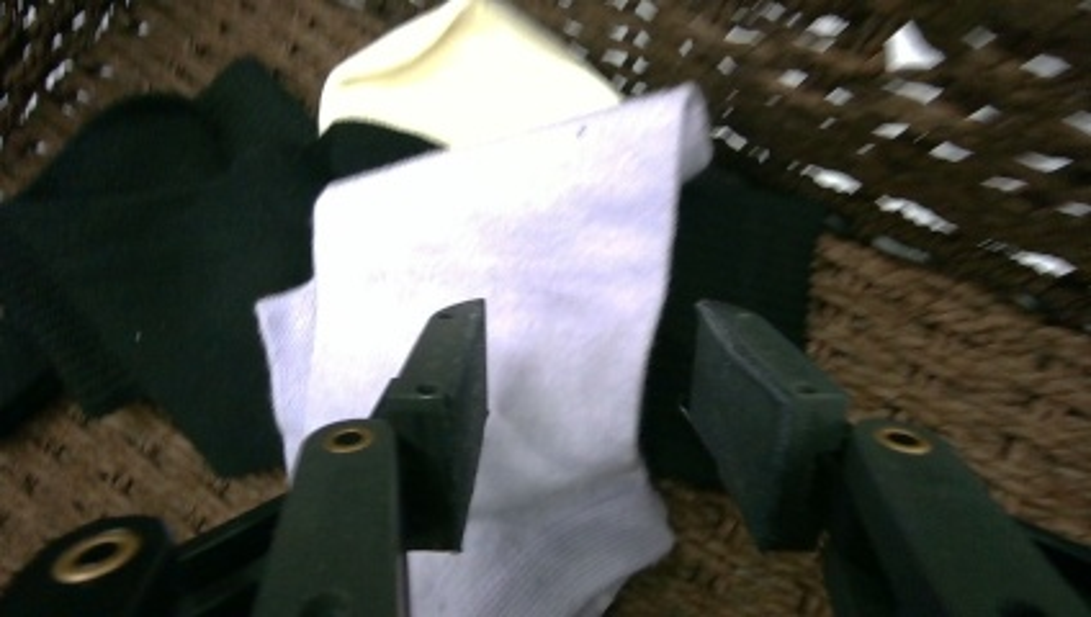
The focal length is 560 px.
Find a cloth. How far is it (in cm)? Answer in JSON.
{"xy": [158, 224], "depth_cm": 14.3}
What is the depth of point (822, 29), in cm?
11.3
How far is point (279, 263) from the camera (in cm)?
14.4
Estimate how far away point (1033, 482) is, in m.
0.130
